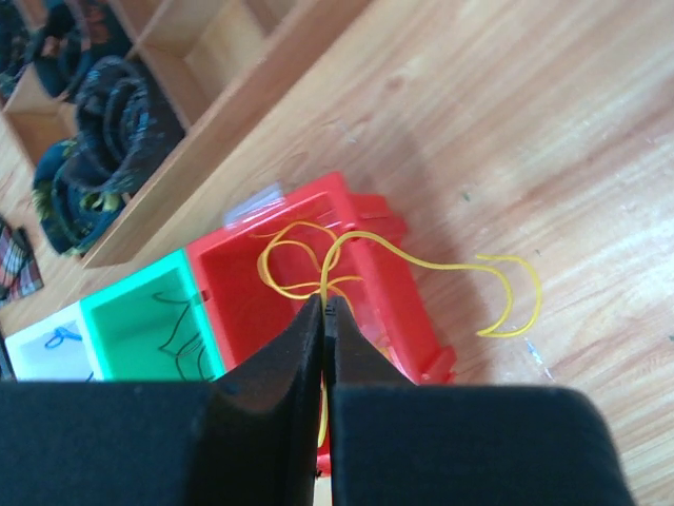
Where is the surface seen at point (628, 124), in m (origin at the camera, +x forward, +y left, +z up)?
(0.237, -0.156, 0.069)

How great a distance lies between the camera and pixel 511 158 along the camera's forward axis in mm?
267

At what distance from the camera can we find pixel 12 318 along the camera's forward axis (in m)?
0.543

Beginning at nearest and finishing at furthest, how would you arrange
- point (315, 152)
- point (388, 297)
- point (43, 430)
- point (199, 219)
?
point (43, 430) < point (388, 297) < point (315, 152) < point (199, 219)

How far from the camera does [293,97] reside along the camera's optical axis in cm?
33.1

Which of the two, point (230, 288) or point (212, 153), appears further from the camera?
point (212, 153)

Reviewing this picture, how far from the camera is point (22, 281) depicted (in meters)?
0.513

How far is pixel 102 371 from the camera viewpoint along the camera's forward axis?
342 mm

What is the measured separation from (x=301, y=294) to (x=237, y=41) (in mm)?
198

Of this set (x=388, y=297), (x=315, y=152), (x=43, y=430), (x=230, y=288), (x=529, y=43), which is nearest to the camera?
(x=43, y=430)

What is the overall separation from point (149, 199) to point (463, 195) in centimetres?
23.6

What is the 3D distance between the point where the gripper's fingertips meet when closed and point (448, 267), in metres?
0.160

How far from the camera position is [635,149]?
9.33 inches

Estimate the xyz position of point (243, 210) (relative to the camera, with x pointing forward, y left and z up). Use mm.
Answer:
(264, 54, 25)

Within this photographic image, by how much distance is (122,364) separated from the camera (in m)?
0.348

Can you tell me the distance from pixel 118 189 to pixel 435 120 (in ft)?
0.754

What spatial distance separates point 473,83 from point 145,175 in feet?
0.774

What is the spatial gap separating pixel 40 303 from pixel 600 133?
56.2 cm

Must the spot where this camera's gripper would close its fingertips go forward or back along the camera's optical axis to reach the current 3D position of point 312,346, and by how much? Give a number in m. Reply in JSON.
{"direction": "back", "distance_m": 0.048}

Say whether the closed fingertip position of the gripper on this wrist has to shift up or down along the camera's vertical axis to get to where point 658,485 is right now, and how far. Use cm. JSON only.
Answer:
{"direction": "down", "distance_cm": 11.2}

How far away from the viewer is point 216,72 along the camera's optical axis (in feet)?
1.171

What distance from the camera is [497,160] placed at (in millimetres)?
270

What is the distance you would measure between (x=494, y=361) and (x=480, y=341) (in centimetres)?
1.5

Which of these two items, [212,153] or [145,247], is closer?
[212,153]

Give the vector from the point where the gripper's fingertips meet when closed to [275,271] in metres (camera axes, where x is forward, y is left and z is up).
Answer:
(0.187, 0.043, 0.005)

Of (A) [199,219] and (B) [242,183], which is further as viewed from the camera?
(A) [199,219]

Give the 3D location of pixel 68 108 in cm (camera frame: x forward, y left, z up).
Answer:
(43.6, 25.7, 13.9)
